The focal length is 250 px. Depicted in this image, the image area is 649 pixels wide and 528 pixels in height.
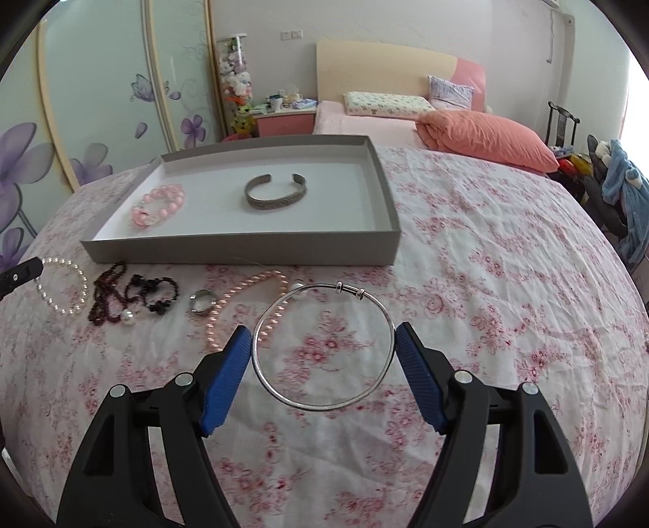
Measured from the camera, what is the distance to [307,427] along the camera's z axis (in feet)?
0.370

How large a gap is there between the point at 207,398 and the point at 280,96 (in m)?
2.221

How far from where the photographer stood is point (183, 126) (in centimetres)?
134.3

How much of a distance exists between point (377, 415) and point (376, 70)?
2.222m

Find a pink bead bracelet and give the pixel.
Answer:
(158, 205)

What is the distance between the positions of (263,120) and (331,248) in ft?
6.264

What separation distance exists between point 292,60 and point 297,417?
2.292m

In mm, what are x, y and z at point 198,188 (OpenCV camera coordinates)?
(-163, -98, 285)

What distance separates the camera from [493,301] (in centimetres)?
16.1

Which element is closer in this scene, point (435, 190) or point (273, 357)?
point (273, 357)

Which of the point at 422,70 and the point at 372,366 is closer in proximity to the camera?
the point at 372,366

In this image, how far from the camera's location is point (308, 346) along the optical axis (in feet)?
0.482

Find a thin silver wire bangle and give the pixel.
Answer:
(320, 345)

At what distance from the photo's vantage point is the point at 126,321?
0.148m

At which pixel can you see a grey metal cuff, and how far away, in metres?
(276, 193), 0.262 metres

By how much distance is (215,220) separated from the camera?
0.235 metres

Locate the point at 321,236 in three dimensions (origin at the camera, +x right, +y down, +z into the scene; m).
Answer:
(-0.002, -0.018, 0.165)

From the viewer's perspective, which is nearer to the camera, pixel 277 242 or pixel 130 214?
pixel 277 242

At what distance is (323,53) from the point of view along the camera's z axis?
1471mm

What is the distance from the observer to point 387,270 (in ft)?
0.611

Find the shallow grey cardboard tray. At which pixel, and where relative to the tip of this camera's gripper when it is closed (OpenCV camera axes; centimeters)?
(243,250), offset (-6.0, -4.6, 4.9)
